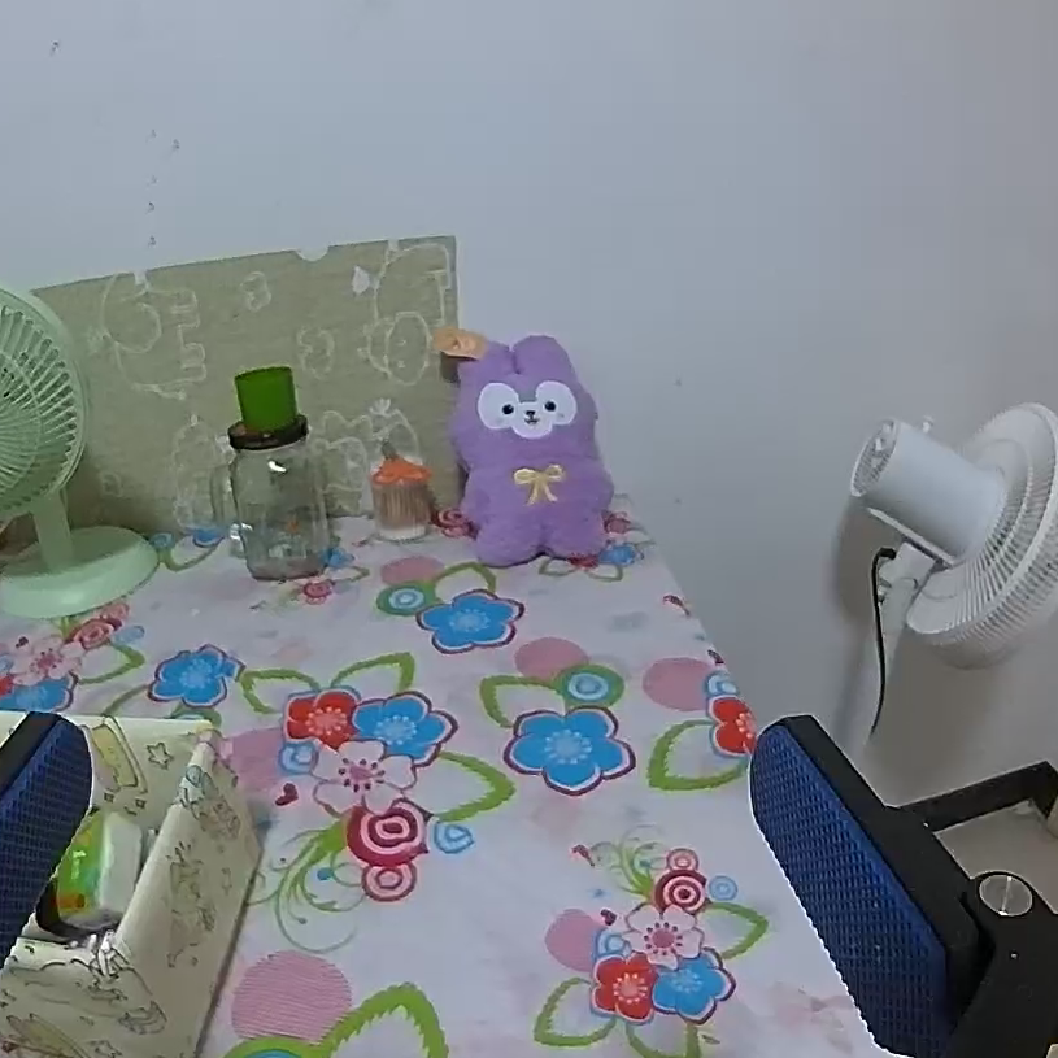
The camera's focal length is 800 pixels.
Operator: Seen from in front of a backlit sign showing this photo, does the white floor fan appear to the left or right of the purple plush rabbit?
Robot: right
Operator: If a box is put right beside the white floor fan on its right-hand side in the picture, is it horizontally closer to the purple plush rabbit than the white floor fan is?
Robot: no
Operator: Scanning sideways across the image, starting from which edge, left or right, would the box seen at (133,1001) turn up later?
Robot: right
